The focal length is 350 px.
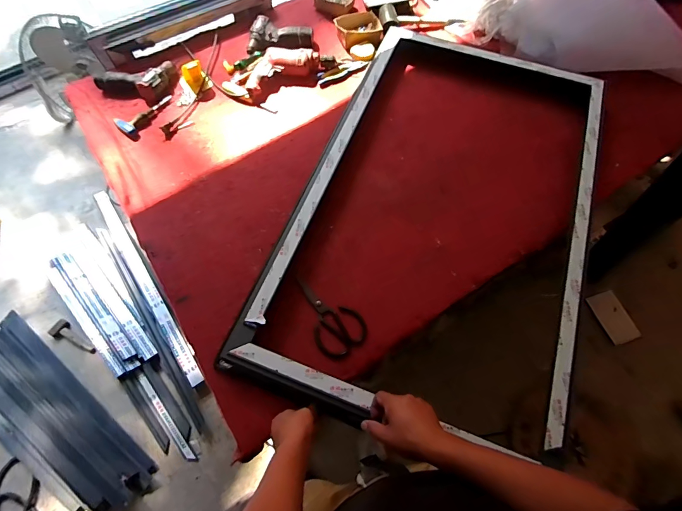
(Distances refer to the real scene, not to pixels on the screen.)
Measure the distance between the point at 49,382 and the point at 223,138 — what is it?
134.4 cm

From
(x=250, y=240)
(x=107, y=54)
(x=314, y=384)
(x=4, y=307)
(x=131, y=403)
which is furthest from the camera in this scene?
(x=4, y=307)

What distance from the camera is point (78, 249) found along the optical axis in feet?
5.75

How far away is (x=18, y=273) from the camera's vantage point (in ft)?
5.80

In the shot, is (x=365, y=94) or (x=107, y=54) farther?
(x=107, y=54)

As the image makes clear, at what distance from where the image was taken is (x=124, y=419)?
4.931 ft

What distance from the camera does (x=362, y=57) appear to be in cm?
119.4

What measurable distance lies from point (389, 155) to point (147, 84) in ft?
2.50

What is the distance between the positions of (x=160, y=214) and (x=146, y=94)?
0.43m

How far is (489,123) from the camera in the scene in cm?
113.4

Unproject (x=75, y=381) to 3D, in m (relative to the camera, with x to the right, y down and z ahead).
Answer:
(-1.164, 0.551, 1.551)

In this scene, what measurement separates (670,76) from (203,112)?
1658 millimetres

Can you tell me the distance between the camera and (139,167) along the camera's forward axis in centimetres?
100.4

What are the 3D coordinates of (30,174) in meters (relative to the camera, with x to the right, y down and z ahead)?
(-1.764, -0.461, 2.007)

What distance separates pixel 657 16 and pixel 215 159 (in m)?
1.52

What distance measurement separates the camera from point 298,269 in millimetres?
866

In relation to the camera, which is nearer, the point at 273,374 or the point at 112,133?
the point at 273,374

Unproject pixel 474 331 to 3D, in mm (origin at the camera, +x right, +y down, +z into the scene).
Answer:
(618, 352, 1633)

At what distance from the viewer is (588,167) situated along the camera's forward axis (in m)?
0.95

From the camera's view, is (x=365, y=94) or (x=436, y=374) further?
(x=436, y=374)

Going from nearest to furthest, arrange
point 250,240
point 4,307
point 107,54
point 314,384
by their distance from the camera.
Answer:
point 314,384
point 250,240
point 107,54
point 4,307

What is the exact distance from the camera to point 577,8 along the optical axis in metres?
1.34

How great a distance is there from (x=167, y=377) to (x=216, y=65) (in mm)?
1278
